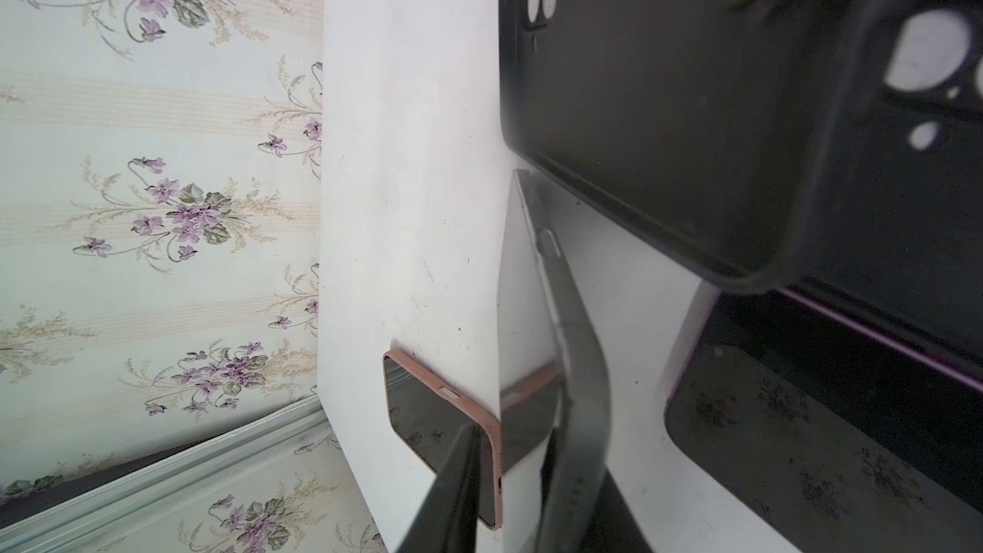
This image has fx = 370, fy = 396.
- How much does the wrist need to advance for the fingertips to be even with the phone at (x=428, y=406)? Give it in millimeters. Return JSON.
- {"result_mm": 132}
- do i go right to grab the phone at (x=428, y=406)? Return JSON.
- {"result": false}
